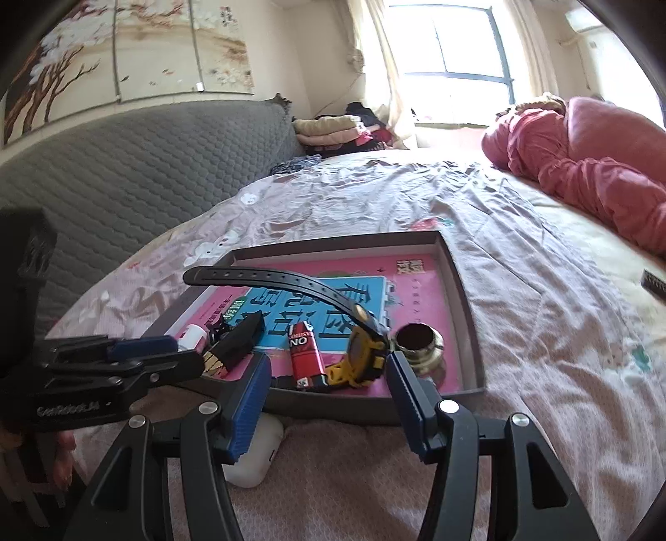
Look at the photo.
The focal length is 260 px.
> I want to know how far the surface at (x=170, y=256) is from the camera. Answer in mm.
~494 mm
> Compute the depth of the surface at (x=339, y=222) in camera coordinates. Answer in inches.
~18.3 in
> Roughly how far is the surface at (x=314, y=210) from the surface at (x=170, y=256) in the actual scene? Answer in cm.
~34.4 cm
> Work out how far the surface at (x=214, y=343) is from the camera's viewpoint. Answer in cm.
~22.2 cm
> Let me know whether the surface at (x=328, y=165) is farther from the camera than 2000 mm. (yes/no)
no
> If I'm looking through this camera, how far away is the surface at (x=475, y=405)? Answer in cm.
~11.3 cm
